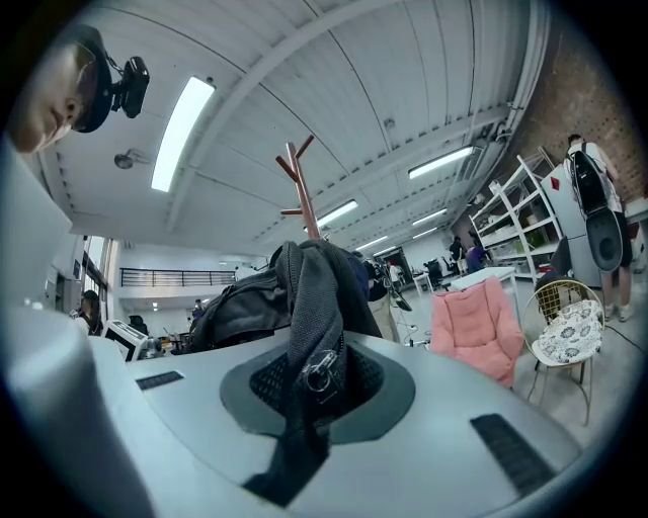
I'm trying to tell which is farther from the camera, the spot at pixel (409, 238) or the spot at pixel (287, 229). Tell me briefly. the spot at pixel (409, 238)
Need the farther of the spot at pixel (423, 337) and the spot at pixel (418, 269) from the camera. Answer in a sentence. The spot at pixel (418, 269), it's more distant.
depth of the spot at pixel (310, 227)
(Unit: meters) Round it. Answer in a sentence. The spot at pixel (310, 227) sits about 0.4 m away.
depth of the spot at pixel (317, 168)
(Unit: meters) Round it. Tell me briefly. Approximately 2.1 m.
Estimate how far from the lens the spot at pixel (333, 154) is. (Unit: meters) Round it. Answer in a sentence. It's 1.9 m away.
If you measured straight from the spot at pixel (418, 269) to the spot at pixel (409, 238) with a ruler, what would you get? (Unit: meters) Round it. Answer in a sentence. That's roughly 1.2 m.
